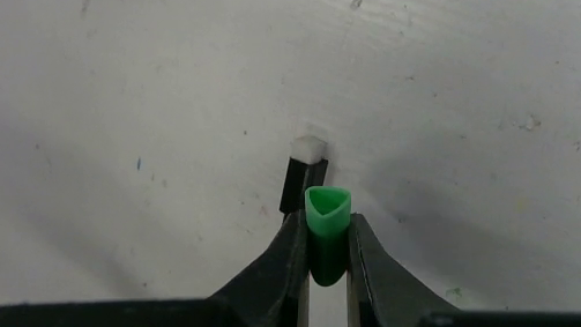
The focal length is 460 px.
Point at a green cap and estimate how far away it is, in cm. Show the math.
Location: (327, 202)
Opposite edges: (328, 187), (328, 284)
Size in pixels = 284 - 187 = 97 px
Real size: about 2.8 cm
Depth = focal length * real size / size in pixels = 460 * 2.8 / 97 = 13.3 cm
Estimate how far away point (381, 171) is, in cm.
17.3
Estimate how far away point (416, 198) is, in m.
0.168
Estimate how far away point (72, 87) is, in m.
0.236
